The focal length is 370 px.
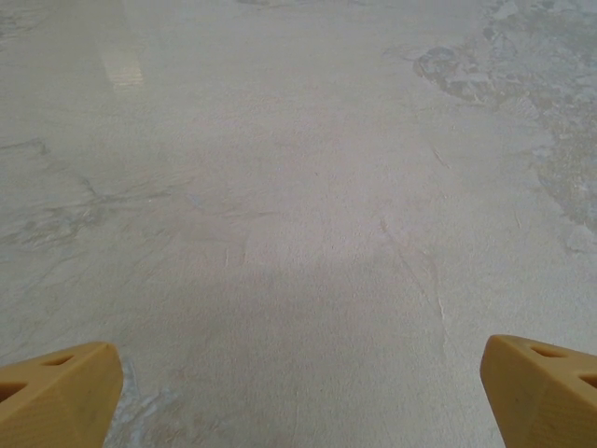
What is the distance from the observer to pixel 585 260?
21.2cm

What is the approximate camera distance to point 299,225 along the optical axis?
0.691 feet

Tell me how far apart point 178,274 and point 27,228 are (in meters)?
0.09

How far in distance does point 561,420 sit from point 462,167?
20.4 centimetres

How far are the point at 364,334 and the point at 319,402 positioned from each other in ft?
0.13

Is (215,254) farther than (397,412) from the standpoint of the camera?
Yes

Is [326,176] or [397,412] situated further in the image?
[326,176]

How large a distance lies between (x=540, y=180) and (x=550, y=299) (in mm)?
90

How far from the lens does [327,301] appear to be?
0.611ft

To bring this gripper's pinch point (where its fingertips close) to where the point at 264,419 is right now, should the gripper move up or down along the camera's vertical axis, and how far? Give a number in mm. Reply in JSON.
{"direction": "down", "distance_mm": 50}

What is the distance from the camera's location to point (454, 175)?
0.24m

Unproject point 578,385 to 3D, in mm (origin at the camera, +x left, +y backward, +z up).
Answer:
(-52, -66, -30)

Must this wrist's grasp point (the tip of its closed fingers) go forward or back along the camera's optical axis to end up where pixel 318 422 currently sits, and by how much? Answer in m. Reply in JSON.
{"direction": "forward", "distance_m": 0.061}

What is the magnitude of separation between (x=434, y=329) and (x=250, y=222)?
113mm

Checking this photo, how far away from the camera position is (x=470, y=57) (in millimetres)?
324

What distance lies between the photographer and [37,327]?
0.550 ft

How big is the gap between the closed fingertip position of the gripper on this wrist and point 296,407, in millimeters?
79

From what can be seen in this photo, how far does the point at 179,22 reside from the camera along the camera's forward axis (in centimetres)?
31.9

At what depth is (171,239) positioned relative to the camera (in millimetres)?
199

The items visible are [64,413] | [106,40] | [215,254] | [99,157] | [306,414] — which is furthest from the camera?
[106,40]

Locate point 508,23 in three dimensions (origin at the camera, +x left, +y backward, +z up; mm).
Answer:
(-217, -365, 200)

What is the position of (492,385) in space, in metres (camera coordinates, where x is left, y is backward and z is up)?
(-0.050, -0.090, -0.041)

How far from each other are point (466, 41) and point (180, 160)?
289mm

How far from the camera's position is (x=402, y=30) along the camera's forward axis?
0.34 metres

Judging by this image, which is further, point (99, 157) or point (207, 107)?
point (207, 107)

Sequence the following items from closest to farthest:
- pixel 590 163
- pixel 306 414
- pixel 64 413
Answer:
1. pixel 64 413
2. pixel 306 414
3. pixel 590 163

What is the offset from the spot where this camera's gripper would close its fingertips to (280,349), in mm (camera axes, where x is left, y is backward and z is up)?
(8, -77, -26)
